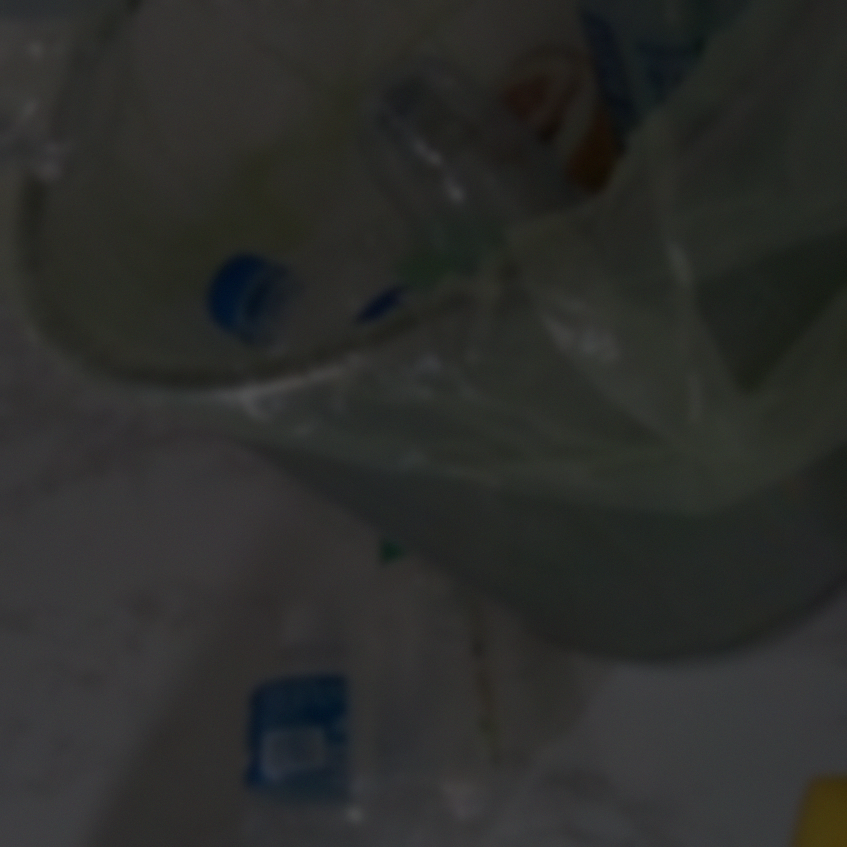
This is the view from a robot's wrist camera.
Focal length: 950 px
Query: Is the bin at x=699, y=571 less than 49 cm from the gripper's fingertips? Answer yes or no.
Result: yes
